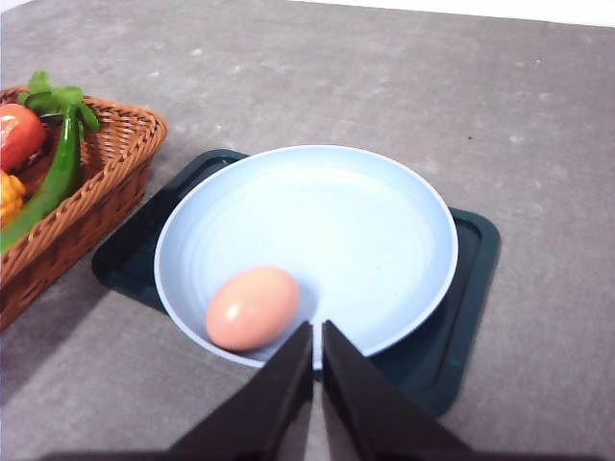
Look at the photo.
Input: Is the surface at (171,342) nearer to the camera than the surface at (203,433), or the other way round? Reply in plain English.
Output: Of the surface at (203,433) and the surface at (171,342), the shallower in depth is the surface at (203,433).
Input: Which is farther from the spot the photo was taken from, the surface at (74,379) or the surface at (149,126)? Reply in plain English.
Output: Of the two, the surface at (74,379) and the surface at (149,126), the farther is the surface at (149,126).
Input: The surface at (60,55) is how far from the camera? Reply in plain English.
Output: Relative to the camera, the surface at (60,55) sits at a depth of 594 mm.
